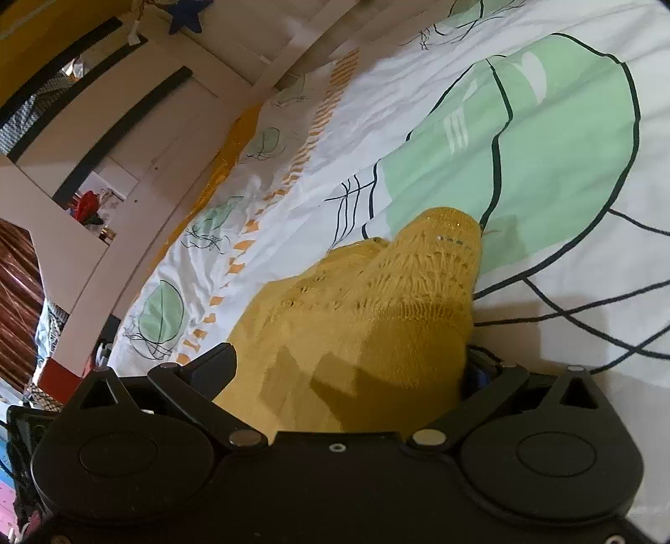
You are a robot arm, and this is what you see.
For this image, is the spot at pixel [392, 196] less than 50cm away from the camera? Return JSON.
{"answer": true}
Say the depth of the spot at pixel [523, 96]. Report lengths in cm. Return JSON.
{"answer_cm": 15.9}
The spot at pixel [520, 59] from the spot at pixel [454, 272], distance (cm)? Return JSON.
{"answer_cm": 19.3}
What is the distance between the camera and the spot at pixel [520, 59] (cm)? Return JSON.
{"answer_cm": 16.4}
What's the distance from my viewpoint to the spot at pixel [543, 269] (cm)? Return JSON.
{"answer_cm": 10.9}
